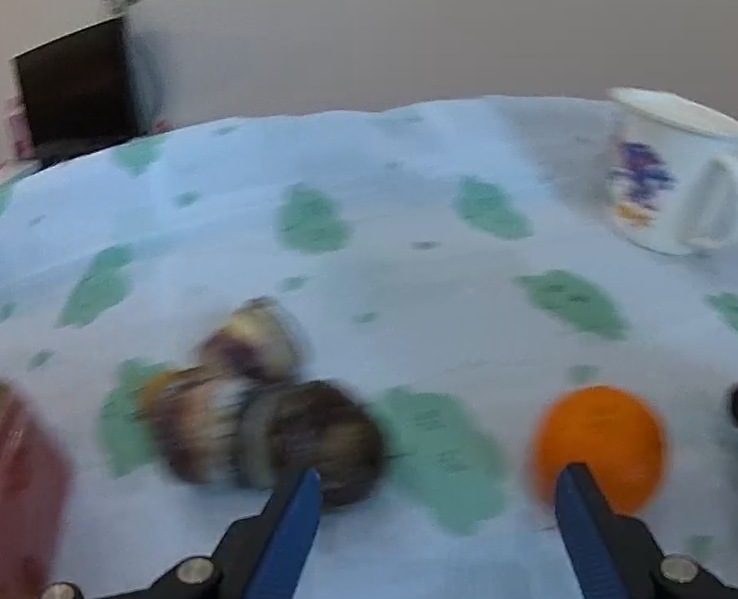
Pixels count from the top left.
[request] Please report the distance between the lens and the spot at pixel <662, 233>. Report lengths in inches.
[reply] Roughly 11.1 in.
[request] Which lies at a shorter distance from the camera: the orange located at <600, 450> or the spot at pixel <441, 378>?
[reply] I'd say the orange located at <600, 450>.
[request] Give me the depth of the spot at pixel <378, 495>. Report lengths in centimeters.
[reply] Approximately 16.1 cm.
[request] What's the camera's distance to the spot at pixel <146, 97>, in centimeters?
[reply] Depth: 155.1 cm.
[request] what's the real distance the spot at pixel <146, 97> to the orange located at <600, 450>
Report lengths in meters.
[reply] That's roughly 1.843 m.
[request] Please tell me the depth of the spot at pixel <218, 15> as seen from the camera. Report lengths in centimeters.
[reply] It's 130.7 cm away.
